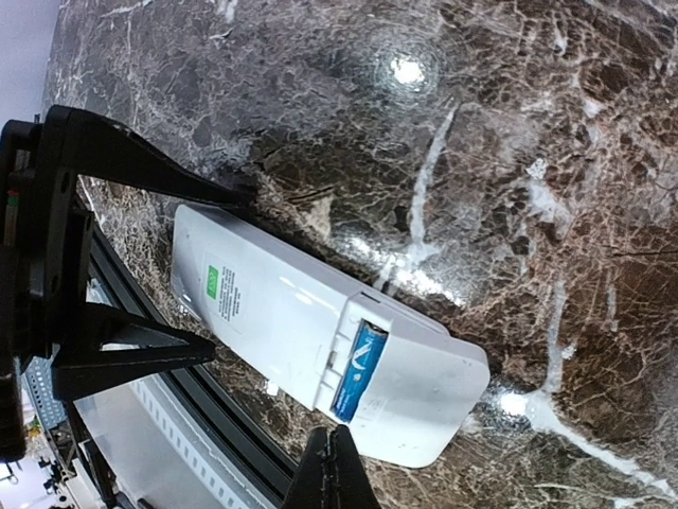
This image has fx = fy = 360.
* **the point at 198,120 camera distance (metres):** 0.172
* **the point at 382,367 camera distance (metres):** 0.108
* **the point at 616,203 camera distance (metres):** 0.077
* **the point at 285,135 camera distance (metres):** 0.140
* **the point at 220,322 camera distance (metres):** 0.156
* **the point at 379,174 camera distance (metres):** 0.119
